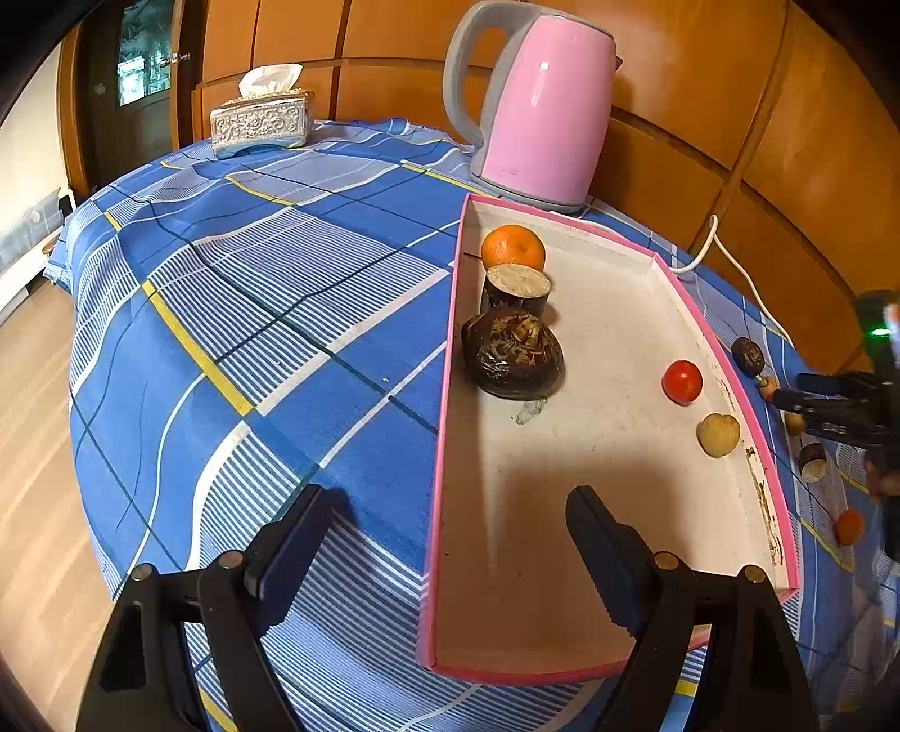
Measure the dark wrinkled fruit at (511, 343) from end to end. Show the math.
Actual span ≈ 4.3 cm
Endpoints: (506, 307), (519, 400)
Span in pixels = √((519 − 506)² + (400 − 307)²) = 94 px
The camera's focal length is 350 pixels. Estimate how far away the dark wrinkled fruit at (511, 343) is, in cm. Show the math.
Depth = focal length × actual span ÷ span in pixels = 350 × 4.3 ÷ 94 = 16.0 cm
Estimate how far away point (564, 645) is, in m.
0.095
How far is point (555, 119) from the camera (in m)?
0.253
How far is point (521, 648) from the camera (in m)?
0.093
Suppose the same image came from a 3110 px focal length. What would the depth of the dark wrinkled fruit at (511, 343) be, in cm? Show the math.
Depth = focal length × actual span ÷ span in pixels = 3110 × 4.3 ÷ 94 = 142.3 cm
